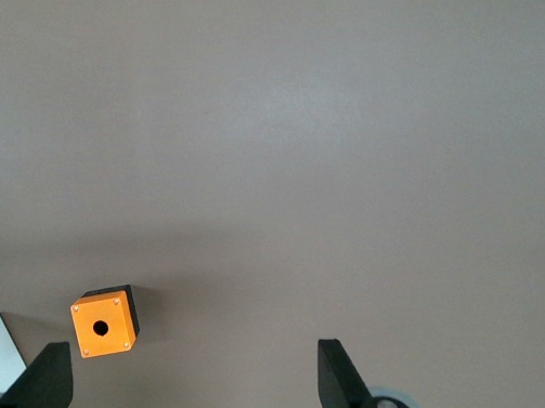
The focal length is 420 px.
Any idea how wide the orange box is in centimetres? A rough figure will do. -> 9 cm
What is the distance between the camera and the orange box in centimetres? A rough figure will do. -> 58 cm
